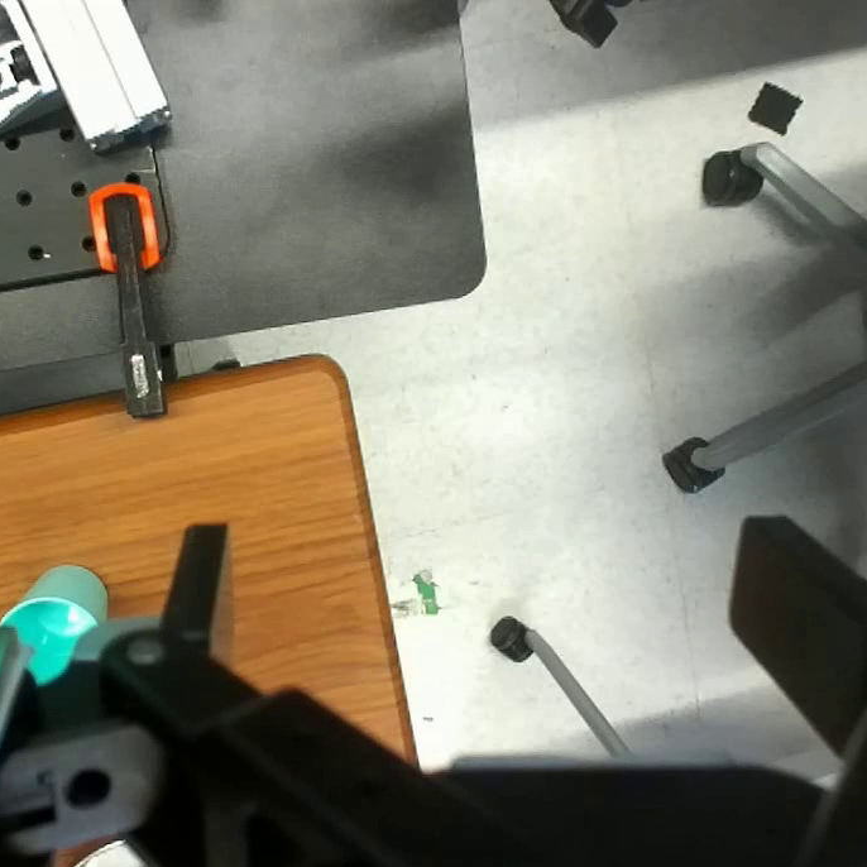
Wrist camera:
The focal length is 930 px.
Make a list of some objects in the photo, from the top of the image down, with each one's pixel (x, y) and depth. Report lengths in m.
1. black orange clamp: [125, 236]; 0.428 m
2. turquoise cup: [66, 602]; 0.420 m

